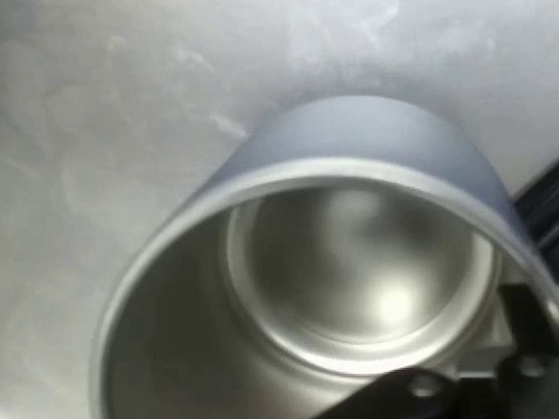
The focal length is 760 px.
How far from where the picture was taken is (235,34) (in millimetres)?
244

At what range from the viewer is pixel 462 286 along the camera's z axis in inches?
8.32

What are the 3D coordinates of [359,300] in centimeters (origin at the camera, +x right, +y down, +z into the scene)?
(2.3, 2.6, 21.8)

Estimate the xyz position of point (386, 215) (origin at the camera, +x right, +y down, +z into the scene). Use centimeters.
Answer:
(3.0, 0.2, 21.6)

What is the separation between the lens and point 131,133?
0.850 feet

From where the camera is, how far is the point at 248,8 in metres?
0.241

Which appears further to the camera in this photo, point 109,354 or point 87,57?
point 87,57

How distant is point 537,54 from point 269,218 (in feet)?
0.325

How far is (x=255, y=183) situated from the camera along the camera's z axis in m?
0.133

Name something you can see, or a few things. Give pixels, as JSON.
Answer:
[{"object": "blue cup", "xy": [371, 127]}]

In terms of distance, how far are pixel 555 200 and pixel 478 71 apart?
0.157 ft

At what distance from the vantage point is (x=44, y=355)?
0.289 metres

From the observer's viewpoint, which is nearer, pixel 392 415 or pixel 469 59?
pixel 392 415

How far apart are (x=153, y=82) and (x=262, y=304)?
0.277 feet

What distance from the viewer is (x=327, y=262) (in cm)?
21.8

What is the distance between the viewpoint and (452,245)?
0.212m

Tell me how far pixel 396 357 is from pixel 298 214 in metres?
0.049

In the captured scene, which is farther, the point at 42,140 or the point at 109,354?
the point at 42,140
